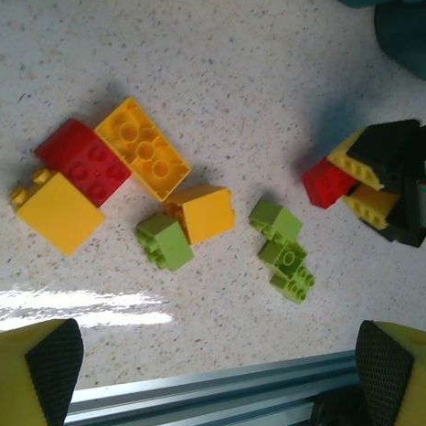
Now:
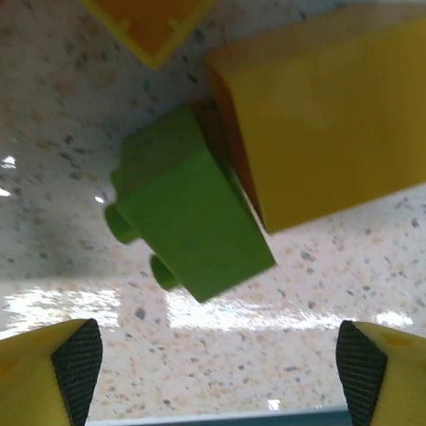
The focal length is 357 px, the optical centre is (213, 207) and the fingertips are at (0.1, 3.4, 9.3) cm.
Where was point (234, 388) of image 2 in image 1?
[172, 355]
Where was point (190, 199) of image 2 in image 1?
[172, 234]
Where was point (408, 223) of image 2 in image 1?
[233, 257]
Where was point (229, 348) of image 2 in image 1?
[169, 326]
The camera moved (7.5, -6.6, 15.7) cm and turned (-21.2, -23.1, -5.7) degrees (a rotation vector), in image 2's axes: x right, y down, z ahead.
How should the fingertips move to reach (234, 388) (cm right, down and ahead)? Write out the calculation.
Same point in image 1: (172, 355)
Lens distortion: small
Corrected for the turn = (172, 355) rotated by (21.2, 23.1, 5.7) degrees = (310, 219)
Disparity in y = 219 - 388 = -169 px
Pixels from centre = 219 - 207 = 12 px
Depth = (focal length · move down - pixels from centre · move ahead) / disparity = (357 · (-6.6) - 12 · 15.7) / (-169) = (-2356.2 - 188.4) / (-169) = -2544.6 / (-169) = 15.1 cm
Right of the camera = (x - centre x) · depth / focal length = (234 - 213) · 15.1 / 357 = 0.9 cm
Down from the camera = (y - centre y) · depth / focal length = (388 - 207) · 15.1 / 357 = 7.7 cm
From the fingertips = (right, down, depth) - fingertips = (0.9, 7.7, 15.1) - (0.1, 3.4, 9.3) = (0.8, 4.3, 5.8) cm
If I closed now, would that point be between the fingertips? no
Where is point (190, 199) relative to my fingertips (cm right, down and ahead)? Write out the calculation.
Same point in image 1: (172, 234)
Lens distortion: small
Corrected for the turn = (172, 234) rotated by (21.2, 23.1, 5.7) degrees = (327, 99)
Disparity in x = 327 - 190 = 137 px
Pixels from centre = 327 - 213 = 114 px
Depth = (focal length · move right - pixels from centre · move ahead) / disparity = (357 · 7.5 - 114 · 15.7) / 137 = (2677.5 - 1789.8) / 137 = 887.7 / 137 = 6.5 cm
Right of the camera = (x - centre x) · depth / focal length = (190 - 213) · 6.5 / 357 = -0.4 cm
Down from the camera = (y - centre y) · depth / focal length = (199 - 207) · 6.5 / 357 = -0.1 cm
From the fingertips = (right, down, depth) - fingertips = (-0.4, -0.1, 6.5) - (0.1, 3.4, 9.3) = (-0.5, -3.5, -2.8) cm
If I closed now, would that point be between the fingertips? no
